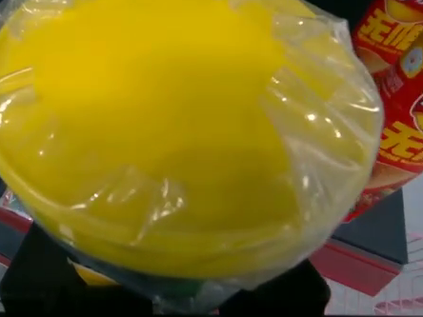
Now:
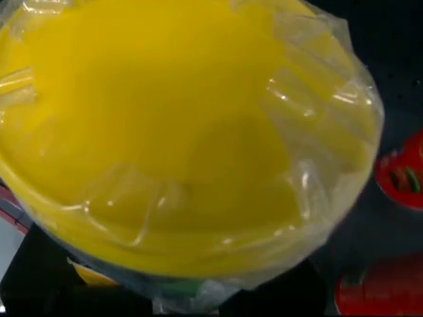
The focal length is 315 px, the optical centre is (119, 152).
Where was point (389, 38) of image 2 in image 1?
out of view
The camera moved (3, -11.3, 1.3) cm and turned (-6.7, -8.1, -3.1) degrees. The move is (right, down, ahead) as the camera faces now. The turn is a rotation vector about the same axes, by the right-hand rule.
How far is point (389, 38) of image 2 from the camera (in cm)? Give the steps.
Match in image 1: out of view, so can't triangulate
Estimated depth: about 33.8 cm
